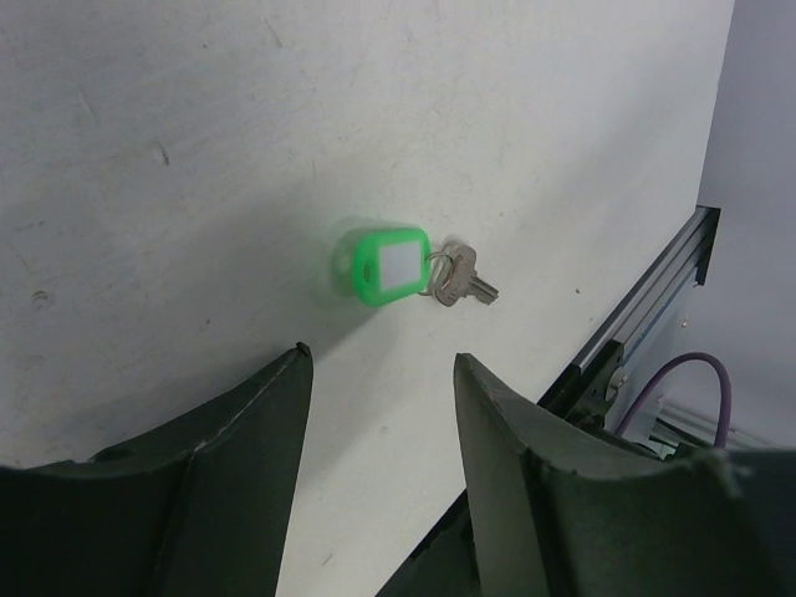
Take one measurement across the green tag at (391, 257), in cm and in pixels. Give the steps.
Physical size ≈ 2.3 cm
Edges: (391, 230), (391, 301)
Apparent size = 301 - 230 = 71 px
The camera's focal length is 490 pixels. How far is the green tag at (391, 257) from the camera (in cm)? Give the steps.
Depth = focal length · physical size / apparent size = 490 · 2.3 / 71 = 15.9 cm
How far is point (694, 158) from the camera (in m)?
0.38
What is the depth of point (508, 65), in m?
0.18
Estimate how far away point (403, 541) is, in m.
0.24
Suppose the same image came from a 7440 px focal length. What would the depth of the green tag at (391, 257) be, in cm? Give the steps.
Depth = focal length · physical size / apparent size = 7440 · 2.3 / 71 = 241.0 cm
